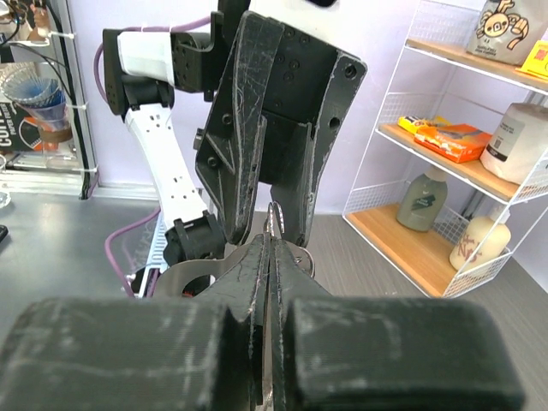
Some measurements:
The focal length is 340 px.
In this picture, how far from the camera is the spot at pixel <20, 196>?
~71.3 centimetres
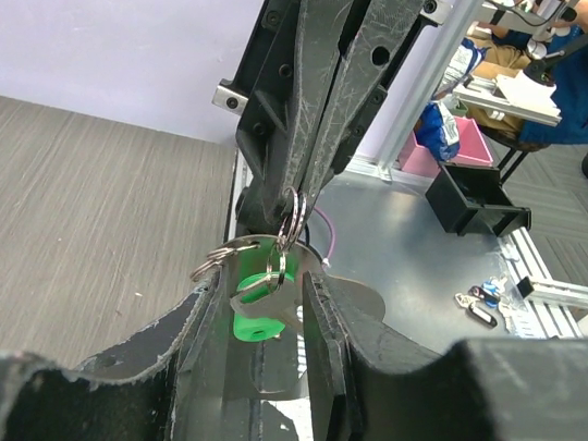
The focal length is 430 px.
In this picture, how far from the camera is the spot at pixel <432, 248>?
~75.4 centimetres
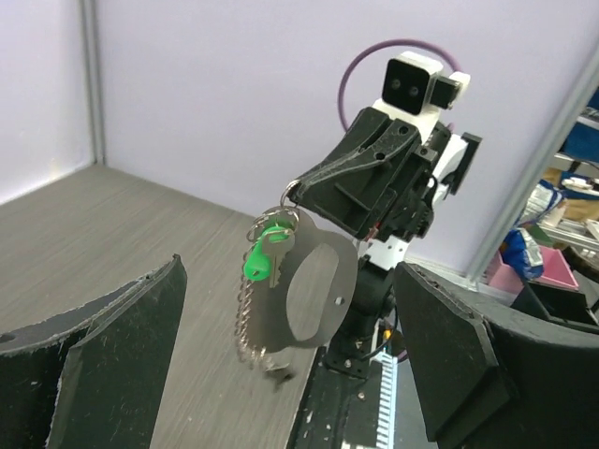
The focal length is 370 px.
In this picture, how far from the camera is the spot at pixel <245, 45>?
~77.0 centimetres
